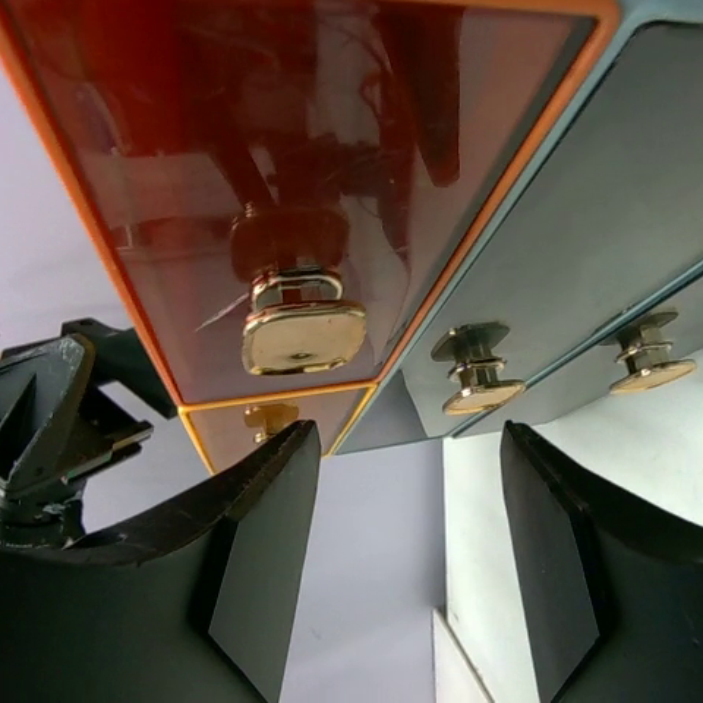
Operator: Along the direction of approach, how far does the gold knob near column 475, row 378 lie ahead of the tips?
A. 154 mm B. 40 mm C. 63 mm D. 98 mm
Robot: B.
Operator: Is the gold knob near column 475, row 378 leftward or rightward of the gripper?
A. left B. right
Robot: B.
